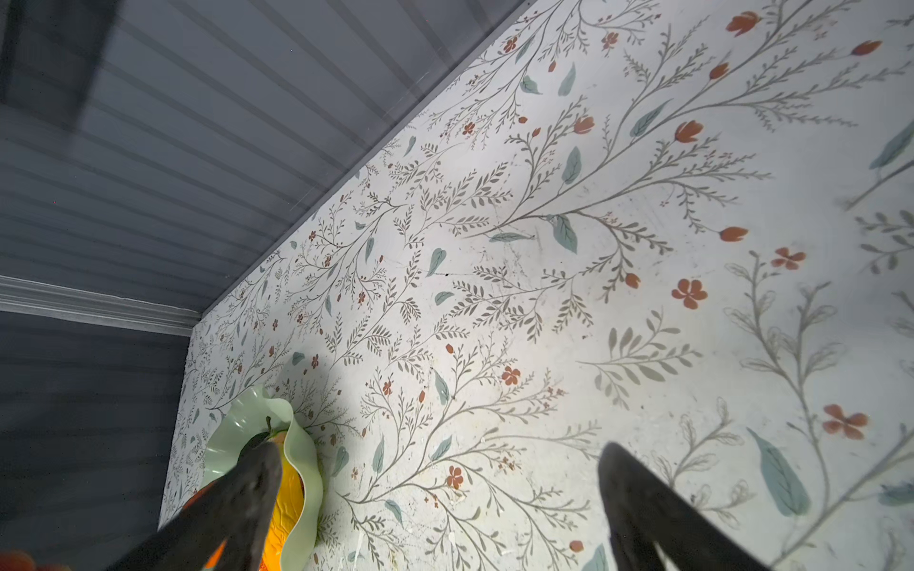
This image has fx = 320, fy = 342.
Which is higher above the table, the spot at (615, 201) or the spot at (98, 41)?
The spot at (98, 41).
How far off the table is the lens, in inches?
9.4 inches.
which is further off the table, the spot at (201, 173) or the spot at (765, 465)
The spot at (201, 173).
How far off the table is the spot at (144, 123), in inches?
8.5 inches.
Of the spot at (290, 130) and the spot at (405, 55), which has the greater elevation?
The spot at (290, 130).
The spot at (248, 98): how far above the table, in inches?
5.6 inches.
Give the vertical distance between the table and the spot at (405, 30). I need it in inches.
2.2 inches.
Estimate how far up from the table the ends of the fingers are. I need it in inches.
6.1 inches.
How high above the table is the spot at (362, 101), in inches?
1.5 inches.
